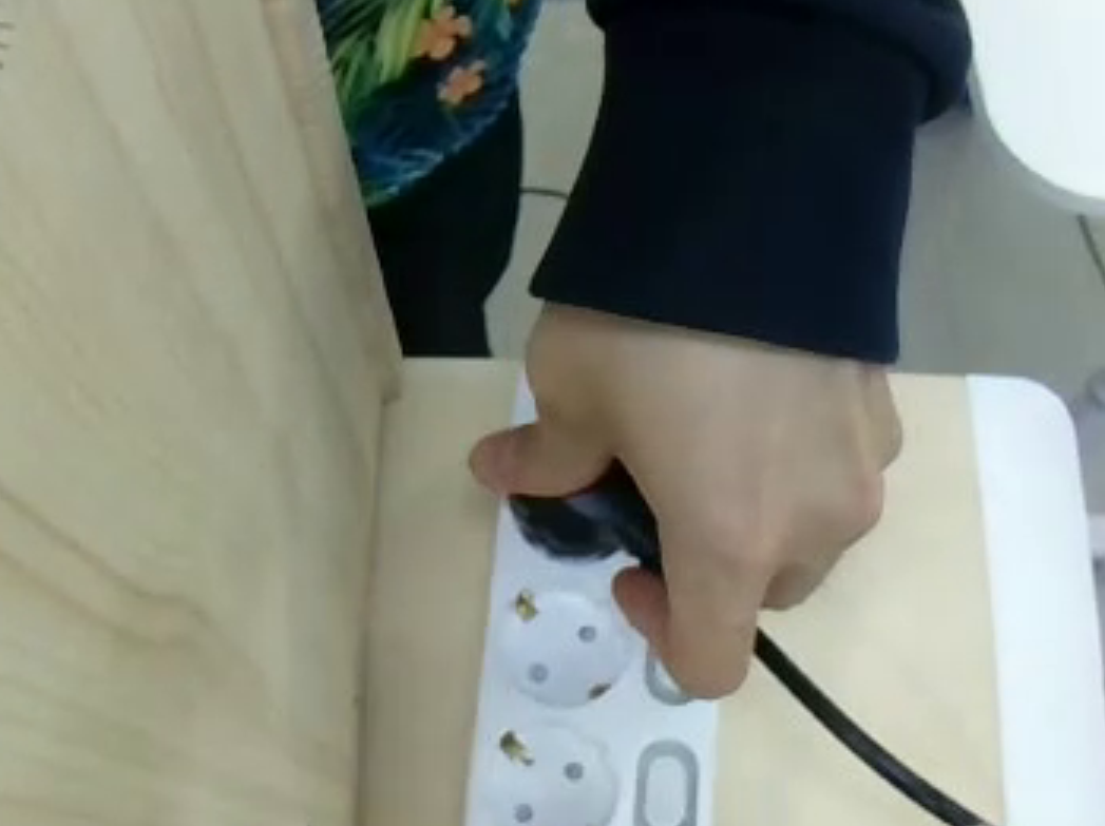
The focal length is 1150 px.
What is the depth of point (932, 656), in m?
0.377
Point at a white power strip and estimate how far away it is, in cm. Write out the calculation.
Pixel: (593, 754)
Edges: (479, 718), (713, 737)
Span in the image = √((713 − 479)² + (737 − 718)²) = 235 px
Physical span ≈ 6.6 cm
Depth = focal length × physical span / span in the image = 1150 × 6.6 / 235 = 32.3 cm
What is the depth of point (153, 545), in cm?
17.0
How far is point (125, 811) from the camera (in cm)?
15.8
